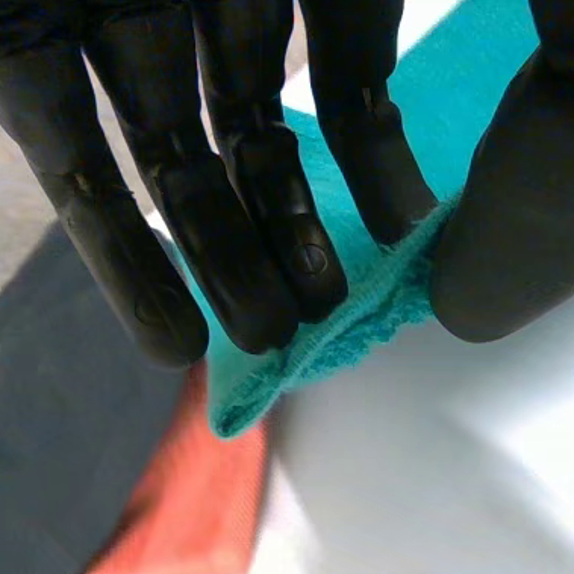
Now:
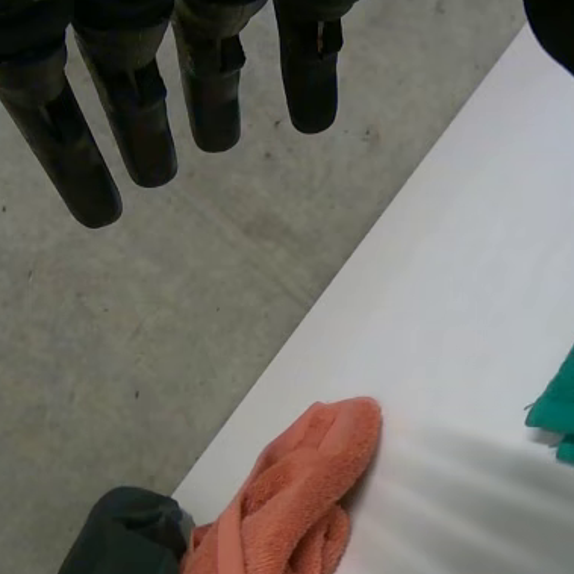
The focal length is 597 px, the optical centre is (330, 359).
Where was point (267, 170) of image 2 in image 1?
out of view
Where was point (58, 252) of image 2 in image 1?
out of view
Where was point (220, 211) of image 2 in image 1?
out of view
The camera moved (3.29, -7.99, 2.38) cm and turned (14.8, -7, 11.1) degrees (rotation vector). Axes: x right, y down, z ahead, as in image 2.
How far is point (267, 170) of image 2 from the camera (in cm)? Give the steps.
Match in image 1: out of view, so can't triangulate
Depth by eye ≈ 69.5 cm
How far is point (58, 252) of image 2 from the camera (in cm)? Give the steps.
Match in image 1: out of view, so can't triangulate
Depth by eye ≈ 61.2 cm
